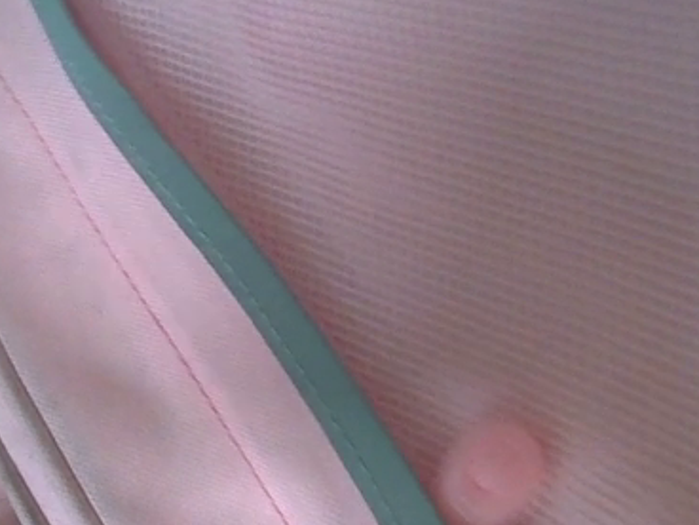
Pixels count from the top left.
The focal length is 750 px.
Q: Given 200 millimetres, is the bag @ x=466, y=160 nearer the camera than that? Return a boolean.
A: True
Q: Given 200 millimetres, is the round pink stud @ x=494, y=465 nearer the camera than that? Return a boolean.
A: True
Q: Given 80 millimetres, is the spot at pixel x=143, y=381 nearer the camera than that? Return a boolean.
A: False
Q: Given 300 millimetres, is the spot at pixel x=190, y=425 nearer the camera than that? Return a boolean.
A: True
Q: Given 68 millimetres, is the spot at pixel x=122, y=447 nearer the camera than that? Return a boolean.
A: False
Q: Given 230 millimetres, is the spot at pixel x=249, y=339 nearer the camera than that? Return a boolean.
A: True
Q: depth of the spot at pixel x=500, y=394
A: 114 millimetres.
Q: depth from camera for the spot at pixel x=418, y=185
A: 121 millimetres.
